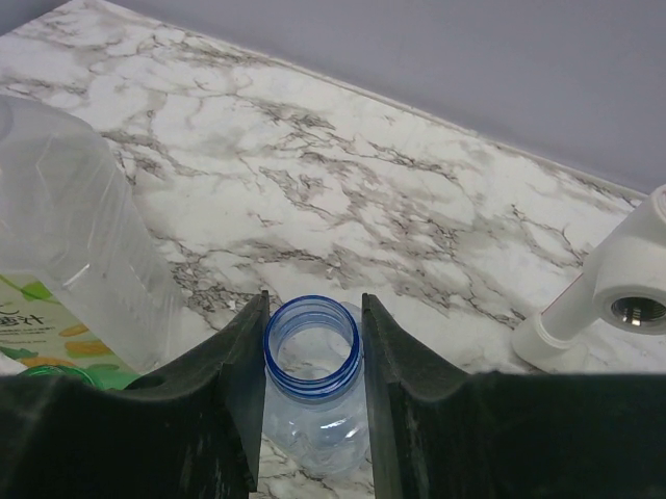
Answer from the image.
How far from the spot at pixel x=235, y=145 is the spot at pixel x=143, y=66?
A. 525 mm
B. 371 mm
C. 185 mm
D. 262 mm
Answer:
C
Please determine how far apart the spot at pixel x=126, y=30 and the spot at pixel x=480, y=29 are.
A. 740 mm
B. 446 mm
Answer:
B
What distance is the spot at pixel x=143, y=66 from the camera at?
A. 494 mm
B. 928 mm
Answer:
A
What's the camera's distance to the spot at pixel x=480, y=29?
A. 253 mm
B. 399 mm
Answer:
B
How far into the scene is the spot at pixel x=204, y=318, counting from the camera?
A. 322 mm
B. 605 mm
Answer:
A
